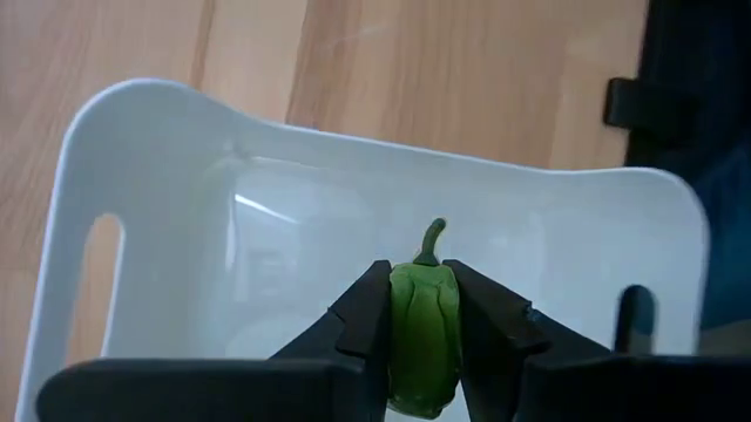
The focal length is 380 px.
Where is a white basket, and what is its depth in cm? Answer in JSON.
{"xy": [262, 206], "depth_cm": 18.3}
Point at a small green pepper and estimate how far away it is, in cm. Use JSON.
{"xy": [426, 340], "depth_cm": 8.3}
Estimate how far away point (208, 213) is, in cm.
17.9
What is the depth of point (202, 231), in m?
0.178
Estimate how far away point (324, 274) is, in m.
0.187
